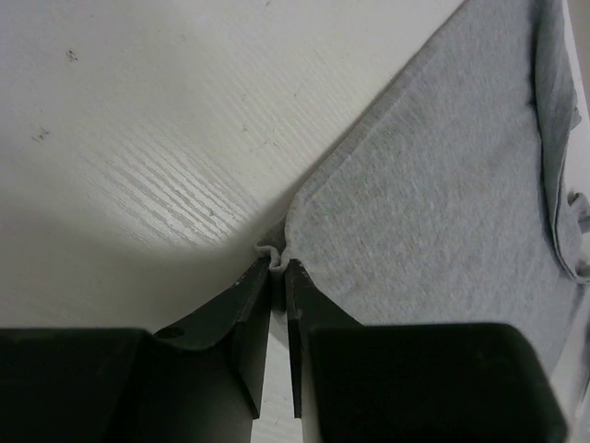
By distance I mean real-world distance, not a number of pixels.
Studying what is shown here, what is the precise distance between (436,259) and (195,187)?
0.169 metres

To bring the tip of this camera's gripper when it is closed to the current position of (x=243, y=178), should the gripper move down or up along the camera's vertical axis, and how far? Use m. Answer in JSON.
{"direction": "up", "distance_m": 0.036}

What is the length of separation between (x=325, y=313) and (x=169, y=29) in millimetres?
104

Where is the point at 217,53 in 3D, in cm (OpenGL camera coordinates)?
(-2.6, 6.3, -13.0)

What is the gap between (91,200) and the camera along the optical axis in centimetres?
11.1

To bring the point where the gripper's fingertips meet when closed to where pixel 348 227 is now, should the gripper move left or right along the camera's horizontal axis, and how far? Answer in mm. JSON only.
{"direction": "right", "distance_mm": 34}

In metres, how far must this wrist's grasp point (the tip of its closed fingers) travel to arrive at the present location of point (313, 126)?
0.064

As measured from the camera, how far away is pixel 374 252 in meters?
0.194

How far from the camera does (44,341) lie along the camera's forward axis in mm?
33

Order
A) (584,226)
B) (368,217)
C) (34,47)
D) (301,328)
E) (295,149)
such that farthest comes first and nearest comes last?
(584,226)
(368,217)
(295,149)
(34,47)
(301,328)

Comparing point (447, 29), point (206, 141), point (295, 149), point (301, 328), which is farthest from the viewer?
point (447, 29)

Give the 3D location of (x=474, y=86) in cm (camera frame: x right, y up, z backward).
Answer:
(12.6, 9.5, -24.1)

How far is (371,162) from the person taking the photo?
0.603ft

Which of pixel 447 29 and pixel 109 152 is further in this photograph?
pixel 447 29

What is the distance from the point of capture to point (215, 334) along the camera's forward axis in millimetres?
73

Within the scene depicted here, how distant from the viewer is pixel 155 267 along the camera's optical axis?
0.413 feet

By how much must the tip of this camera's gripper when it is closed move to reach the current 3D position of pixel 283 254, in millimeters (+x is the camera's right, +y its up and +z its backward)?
(3, 5, -4)

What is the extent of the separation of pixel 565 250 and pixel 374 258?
0.309 meters

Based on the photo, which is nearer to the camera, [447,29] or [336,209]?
[336,209]

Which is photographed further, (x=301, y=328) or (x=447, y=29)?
(x=447, y=29)

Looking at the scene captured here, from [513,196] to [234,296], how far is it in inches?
11.14

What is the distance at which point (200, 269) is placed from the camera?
0.136 metres

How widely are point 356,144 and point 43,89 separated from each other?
12.8 centimetres

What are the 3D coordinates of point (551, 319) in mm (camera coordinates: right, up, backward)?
(297, -105, -401)

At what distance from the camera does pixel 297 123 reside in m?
0.155

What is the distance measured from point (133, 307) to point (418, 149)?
0.170 m

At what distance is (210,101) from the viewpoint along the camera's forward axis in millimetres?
130
